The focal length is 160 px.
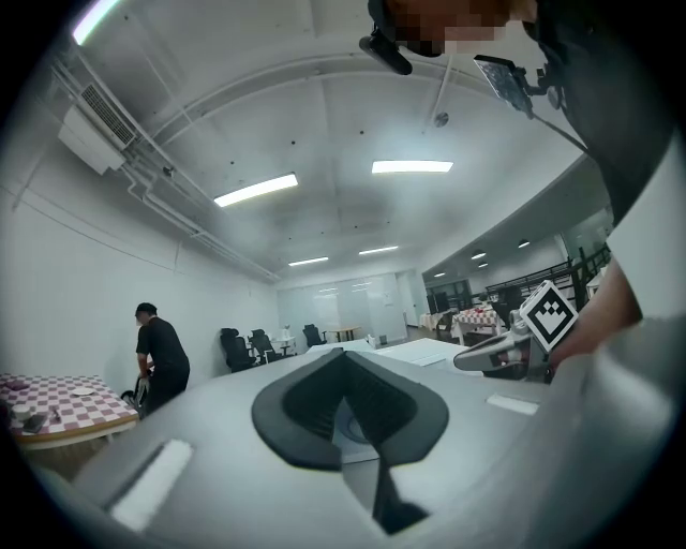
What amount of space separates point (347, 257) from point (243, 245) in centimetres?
372.1

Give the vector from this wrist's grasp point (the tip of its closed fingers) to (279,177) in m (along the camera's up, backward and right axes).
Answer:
(1.268, -1.696, -0.819)

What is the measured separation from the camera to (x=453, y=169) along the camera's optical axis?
2.925m

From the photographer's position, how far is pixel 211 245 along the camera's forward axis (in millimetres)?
2779

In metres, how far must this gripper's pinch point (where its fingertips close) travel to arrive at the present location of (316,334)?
5.646

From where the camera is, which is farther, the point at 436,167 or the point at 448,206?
the point at 448,206

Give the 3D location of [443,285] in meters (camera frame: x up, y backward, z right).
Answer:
(-0.469, -5.340, 3.639)

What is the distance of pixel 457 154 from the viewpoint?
8.350 ft

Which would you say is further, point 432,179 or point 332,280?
point 332,280

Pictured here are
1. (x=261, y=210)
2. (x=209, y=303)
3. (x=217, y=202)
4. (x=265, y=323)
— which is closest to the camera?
(x=217, y=202)

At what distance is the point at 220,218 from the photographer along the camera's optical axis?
3365mm

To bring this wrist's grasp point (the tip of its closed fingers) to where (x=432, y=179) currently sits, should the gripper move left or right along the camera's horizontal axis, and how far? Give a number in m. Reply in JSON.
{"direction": "right", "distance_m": 2.143}

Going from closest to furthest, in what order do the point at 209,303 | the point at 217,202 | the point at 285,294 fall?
the point at 217,202 < the point at 209,303 < the point at 285,294

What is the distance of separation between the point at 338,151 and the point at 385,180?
4.388ft

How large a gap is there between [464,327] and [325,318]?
4338 millimetres

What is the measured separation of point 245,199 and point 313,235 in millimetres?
2481

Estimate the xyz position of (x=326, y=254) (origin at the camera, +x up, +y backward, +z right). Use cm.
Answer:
(70.3, -616.8, -64.5)

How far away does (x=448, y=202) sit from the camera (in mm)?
4103

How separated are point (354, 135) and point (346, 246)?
420.2 cm

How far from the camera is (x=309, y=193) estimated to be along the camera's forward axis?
342.5 centimetres

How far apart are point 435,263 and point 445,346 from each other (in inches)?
213.20

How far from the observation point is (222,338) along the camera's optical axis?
8.124ft

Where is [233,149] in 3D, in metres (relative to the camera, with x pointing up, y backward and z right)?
(1.992, -1.930, -1.772)

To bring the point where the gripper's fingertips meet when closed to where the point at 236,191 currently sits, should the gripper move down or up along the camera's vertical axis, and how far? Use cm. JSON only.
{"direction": "up", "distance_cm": 115.3}

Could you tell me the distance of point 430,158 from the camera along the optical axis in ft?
8.838

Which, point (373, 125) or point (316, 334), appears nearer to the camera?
point (373, 125)

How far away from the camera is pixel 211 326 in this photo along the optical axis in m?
2.834
